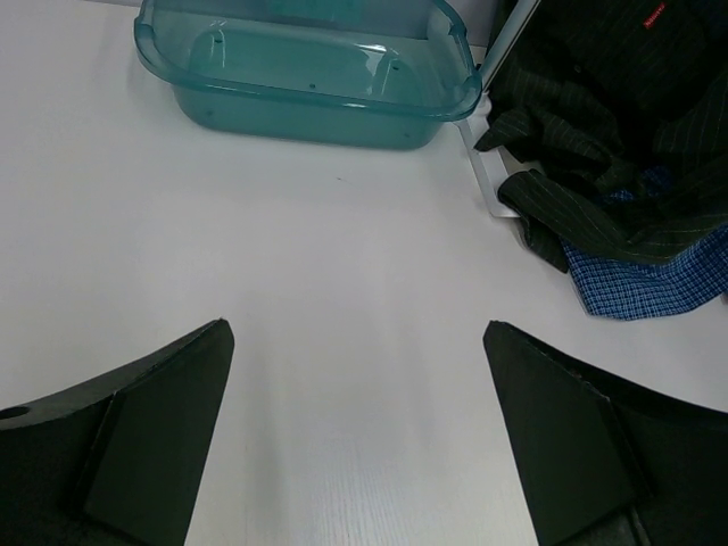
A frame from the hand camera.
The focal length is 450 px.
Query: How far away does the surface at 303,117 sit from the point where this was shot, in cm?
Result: 45.5 centimeters
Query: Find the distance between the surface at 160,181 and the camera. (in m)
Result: 0.439 meters
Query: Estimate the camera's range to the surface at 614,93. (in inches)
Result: 19.8 inches
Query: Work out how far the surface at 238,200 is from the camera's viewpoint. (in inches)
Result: 17.7 inches
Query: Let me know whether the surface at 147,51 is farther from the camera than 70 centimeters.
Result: no
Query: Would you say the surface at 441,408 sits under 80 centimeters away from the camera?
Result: yes
